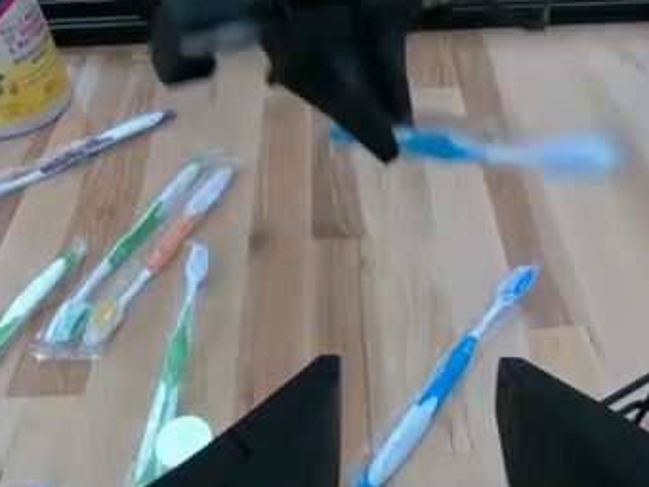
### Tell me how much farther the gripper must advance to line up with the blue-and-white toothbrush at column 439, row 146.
Approx. 224mm

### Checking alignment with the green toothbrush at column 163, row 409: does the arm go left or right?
Left

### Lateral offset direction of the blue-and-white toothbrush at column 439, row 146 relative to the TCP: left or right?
Right

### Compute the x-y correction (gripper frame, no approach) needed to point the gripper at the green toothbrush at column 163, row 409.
122mm left / 137mm down

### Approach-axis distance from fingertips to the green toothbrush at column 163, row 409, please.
Approx. 202mm

